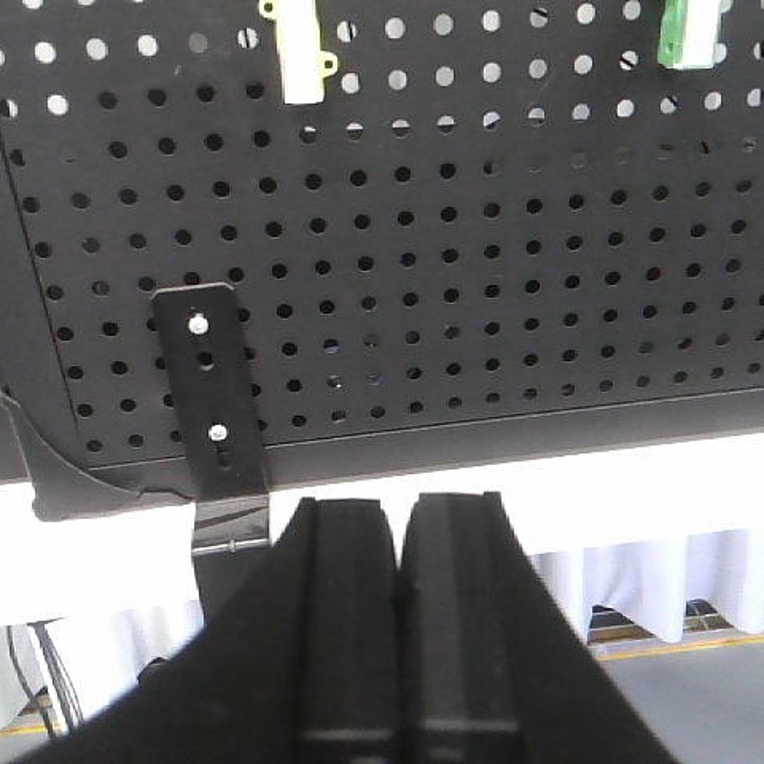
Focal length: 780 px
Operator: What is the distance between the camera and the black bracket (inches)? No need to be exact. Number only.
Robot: 12
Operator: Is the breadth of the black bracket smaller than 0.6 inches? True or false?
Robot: false
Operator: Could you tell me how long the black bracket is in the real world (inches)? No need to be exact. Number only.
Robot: 4
